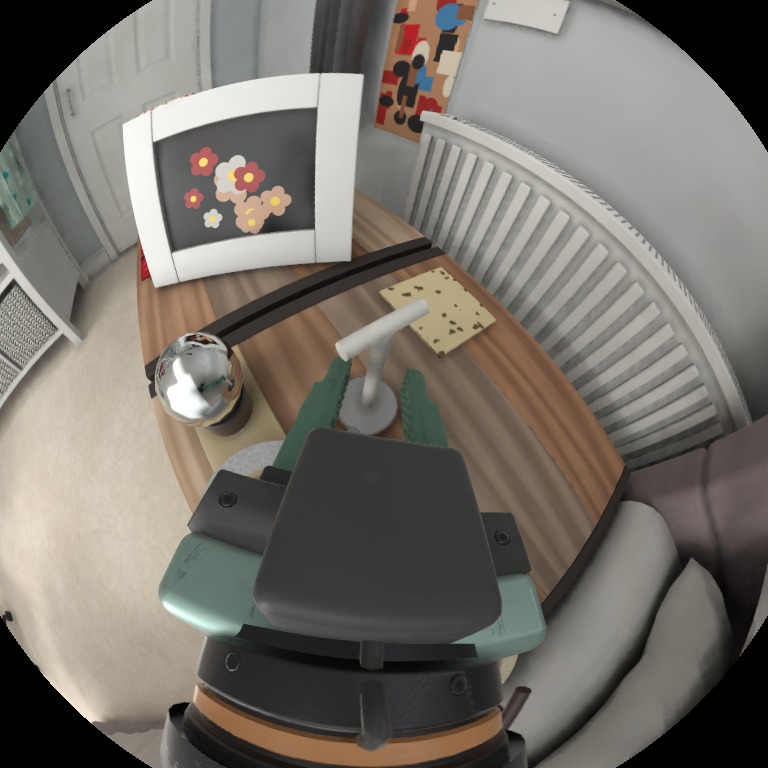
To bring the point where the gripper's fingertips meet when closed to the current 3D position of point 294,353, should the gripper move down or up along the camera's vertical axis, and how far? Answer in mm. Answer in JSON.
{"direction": "up", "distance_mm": 22}

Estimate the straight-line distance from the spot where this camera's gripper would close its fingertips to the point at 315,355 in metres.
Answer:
0.096

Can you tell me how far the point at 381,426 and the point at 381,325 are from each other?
0.357 feet

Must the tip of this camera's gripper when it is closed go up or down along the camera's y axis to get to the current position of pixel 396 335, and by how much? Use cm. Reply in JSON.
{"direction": "up", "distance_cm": 4.2}

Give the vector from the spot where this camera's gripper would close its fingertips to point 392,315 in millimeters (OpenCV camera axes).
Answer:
(8, -27, -41)

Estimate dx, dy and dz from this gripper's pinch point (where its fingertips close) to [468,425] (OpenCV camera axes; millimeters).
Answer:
(81, 43, 66)

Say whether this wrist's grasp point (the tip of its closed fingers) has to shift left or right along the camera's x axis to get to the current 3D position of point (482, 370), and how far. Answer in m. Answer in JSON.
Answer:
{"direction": "right", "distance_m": 0.105}

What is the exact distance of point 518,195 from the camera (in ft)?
0.920

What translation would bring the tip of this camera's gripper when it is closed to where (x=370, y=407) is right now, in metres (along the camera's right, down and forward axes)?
(-0.007, 0.025, 0.050)

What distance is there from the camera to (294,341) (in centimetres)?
24.5

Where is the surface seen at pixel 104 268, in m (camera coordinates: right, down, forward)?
(-1.611, -0.666, 0.847)

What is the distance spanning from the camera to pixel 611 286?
0.244 m

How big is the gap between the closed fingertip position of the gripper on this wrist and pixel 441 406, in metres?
0.093

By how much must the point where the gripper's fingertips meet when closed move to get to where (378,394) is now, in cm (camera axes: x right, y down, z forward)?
(0.0, 1.5, 5.7)

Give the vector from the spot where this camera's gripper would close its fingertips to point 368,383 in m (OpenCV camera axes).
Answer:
(-0.006, 0.005, 0.010)

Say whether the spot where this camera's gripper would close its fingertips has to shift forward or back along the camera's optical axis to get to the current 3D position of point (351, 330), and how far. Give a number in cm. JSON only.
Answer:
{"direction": "forward", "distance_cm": 9.1}

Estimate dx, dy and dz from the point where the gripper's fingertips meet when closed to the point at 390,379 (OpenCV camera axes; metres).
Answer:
(0.010, 0.002, 0.074)

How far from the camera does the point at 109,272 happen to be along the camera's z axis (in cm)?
83.8
